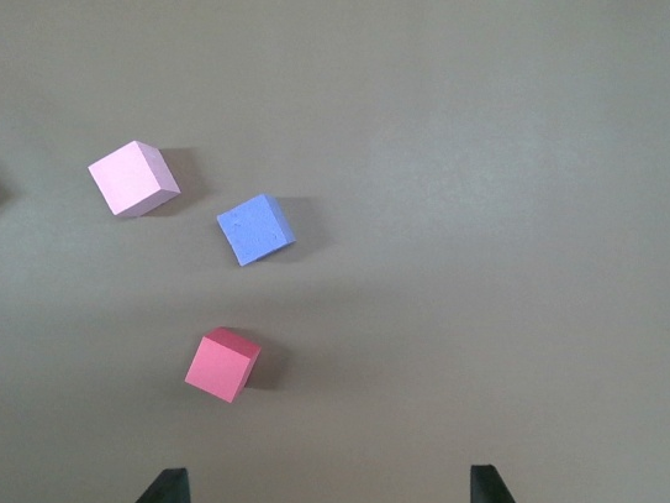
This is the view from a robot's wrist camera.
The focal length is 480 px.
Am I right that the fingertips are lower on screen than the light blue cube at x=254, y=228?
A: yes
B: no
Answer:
A
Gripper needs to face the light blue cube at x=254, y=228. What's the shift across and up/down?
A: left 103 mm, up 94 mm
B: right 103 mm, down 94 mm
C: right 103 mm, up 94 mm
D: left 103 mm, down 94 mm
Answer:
A
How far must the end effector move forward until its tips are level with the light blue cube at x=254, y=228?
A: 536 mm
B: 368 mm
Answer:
B
